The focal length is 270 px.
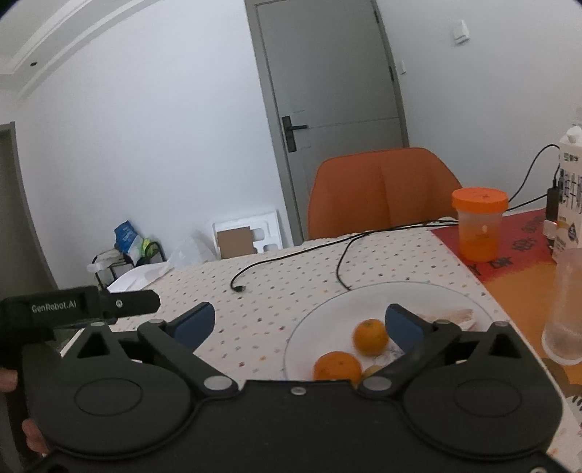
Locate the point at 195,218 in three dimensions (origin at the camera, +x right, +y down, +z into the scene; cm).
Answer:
(-71.3, -14.6, 179.2)

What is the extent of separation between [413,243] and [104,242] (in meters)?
2.288

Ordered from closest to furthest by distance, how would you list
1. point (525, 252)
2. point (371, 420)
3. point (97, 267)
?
point (371, 420) < point (525, 252) < point (97, 267)

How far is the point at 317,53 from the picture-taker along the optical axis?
4.651 feet

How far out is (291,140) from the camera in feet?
5.298

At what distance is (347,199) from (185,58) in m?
1.575

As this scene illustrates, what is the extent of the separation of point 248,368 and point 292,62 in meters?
1.712

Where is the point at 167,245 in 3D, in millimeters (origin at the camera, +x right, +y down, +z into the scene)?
(-973, 41, 1859)

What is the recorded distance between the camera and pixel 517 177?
0.684 m

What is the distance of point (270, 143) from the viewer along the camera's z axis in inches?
64.20

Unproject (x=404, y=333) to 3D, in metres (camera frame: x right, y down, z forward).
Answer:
(0.044, 0.039, 0.102)

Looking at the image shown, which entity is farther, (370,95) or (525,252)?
(370,95)

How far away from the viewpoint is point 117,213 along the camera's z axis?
1769 mm

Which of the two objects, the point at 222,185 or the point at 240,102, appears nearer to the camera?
the point at 240,102

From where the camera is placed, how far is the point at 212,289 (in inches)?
18.42

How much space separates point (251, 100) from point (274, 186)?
0.577 meters

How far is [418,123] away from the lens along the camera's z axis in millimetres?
1373

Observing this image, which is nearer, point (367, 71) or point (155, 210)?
point (367, 71)

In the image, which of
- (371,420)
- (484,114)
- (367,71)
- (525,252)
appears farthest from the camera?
(367,71)

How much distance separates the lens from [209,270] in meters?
0.555

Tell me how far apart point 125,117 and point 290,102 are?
3.956 ft

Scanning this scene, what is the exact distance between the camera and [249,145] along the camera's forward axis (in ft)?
5.357

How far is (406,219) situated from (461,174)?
0.597 meters
